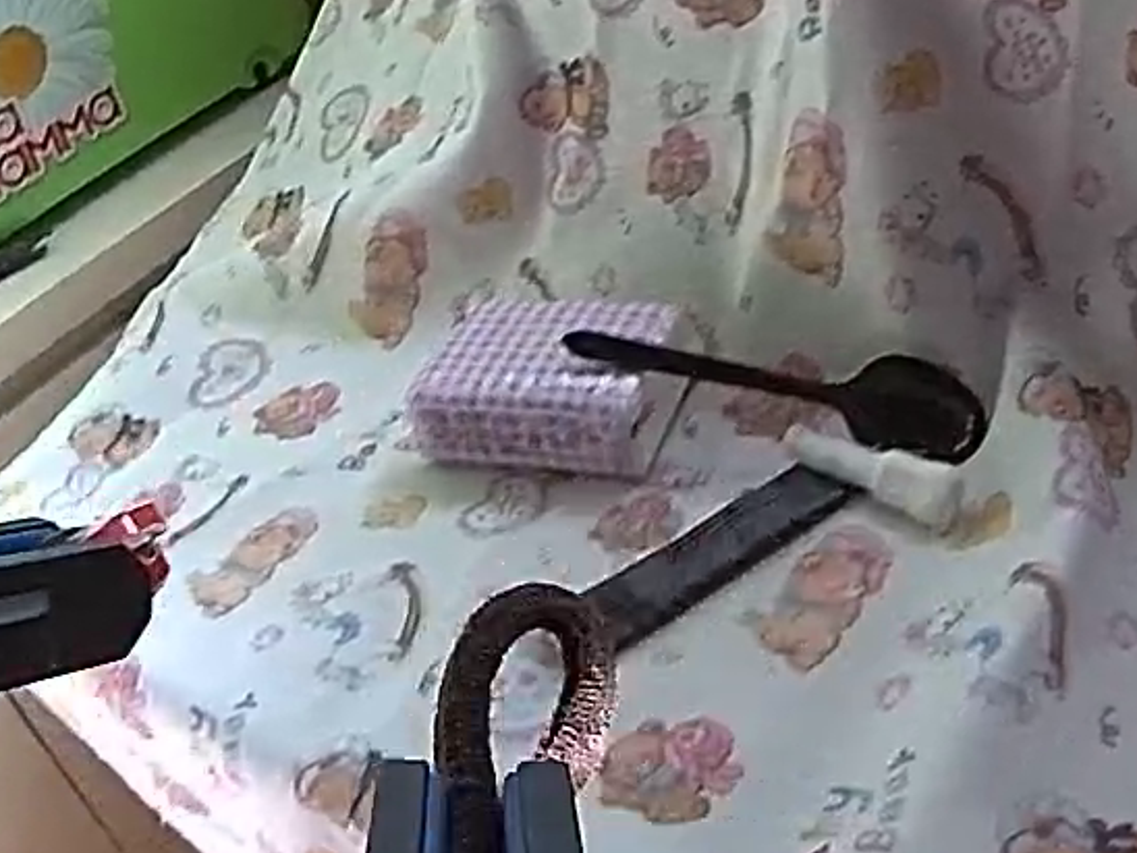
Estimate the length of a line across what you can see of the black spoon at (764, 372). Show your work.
Physical size ≈ 11.5 cm
Edge pixels: (577, 330), (986, 422)
Apparent size = √((986 - 577)² + (422 - 330)²) = 419 px
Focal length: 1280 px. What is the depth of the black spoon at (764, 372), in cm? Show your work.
Distance from the camera = focal length · physical size / apparent size = 1280 · 11.5 / 419 = 35.1 cm
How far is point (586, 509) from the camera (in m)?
0.355
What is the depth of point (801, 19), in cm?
33.7
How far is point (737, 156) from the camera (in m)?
0.373
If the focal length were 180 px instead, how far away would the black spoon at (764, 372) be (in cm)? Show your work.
Distance from the camera = focal length · physical size / apparent size = 180 · 11.5 / 419 = 4.9 cm
